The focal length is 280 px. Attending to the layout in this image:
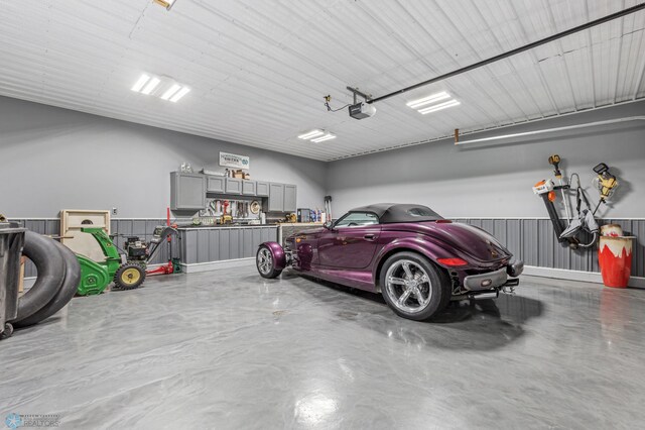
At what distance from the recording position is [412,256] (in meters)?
3.10

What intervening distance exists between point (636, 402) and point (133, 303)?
4788 millimetres

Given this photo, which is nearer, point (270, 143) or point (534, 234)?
point (534, 234)

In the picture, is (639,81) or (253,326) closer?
(253,326)

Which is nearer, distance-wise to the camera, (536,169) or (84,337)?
(84,337)

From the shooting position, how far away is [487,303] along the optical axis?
3.65 metres

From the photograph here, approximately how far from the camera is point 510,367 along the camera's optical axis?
2045mm

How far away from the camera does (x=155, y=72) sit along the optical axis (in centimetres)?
397

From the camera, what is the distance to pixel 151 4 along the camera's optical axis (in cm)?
271

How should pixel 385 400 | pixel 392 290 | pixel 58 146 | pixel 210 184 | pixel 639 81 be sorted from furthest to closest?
1. pixel 210 184
2. pixel 58 146
3. pixel 639 81
4. pixel 392 290
5. pixel 385 400

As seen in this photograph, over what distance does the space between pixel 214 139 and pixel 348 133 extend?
11.3 ft

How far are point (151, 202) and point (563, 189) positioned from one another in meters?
8.49

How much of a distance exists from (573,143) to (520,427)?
605 centimetres

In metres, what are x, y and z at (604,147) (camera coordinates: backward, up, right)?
(-5.11, 1.22, 5.14)

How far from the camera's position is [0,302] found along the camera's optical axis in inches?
98.7

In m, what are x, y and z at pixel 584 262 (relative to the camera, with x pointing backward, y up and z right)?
(-5.18, -0.88, 4.83)

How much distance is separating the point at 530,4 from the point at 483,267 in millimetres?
2603

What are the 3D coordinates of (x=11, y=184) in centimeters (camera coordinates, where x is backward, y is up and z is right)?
(-471, 52, -522)

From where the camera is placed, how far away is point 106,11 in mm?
2795

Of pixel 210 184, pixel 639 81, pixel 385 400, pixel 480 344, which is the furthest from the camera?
pixel 210 184

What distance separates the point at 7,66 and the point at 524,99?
25.7ft

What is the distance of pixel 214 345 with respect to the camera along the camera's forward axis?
7.94 ft

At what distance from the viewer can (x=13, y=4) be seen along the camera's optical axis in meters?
2.68
